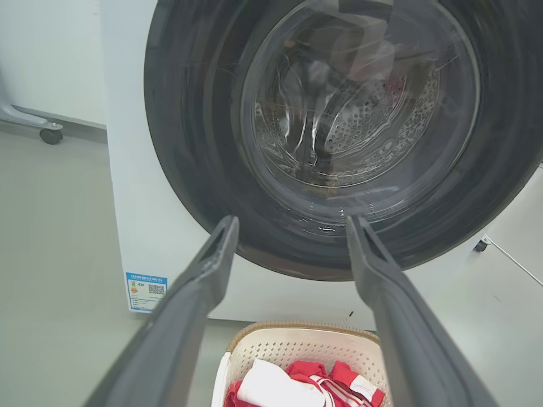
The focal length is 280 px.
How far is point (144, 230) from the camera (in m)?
0.44
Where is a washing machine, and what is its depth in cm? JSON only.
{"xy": [310, 112], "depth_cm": 38.9}
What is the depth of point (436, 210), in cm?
43.1
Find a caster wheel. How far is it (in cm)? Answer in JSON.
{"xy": [52, 136], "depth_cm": 92.3}
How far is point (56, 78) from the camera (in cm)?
85.5
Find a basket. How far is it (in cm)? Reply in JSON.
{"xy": [278, 342], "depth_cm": 52.0}
